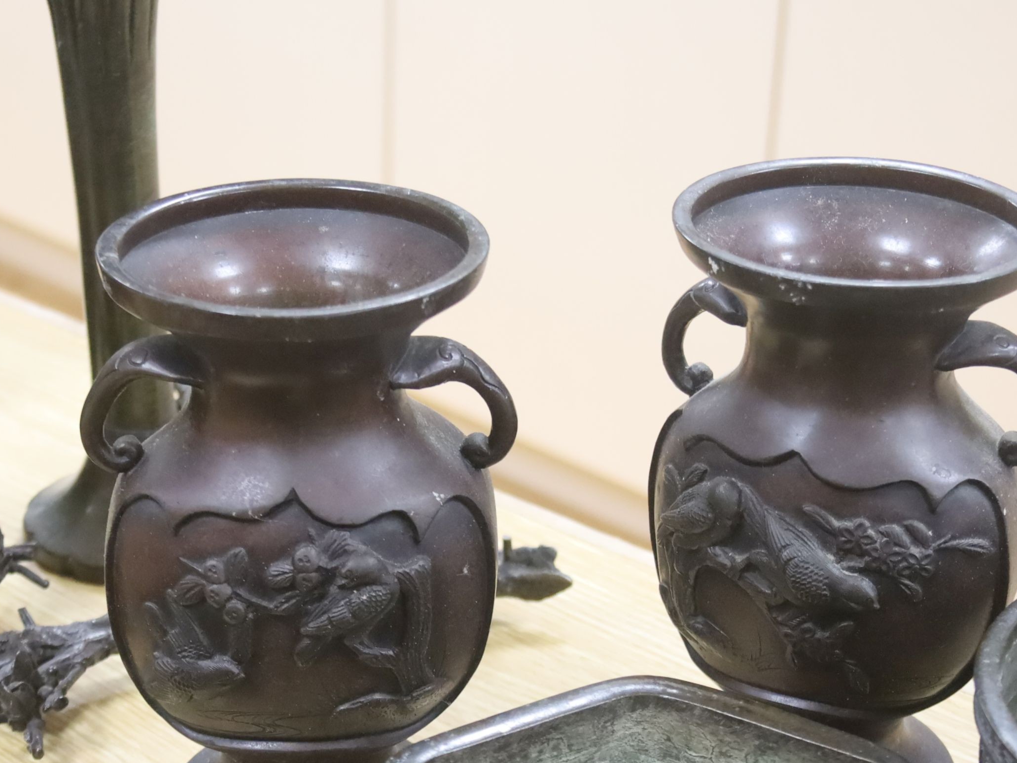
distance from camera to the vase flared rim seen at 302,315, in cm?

83.9 cm

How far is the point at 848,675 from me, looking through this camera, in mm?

910 mm

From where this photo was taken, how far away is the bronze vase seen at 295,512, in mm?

872 mm

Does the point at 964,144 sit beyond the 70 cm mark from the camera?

yes

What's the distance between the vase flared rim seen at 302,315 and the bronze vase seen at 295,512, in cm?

7.1 cm

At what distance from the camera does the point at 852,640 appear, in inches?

35.4 in

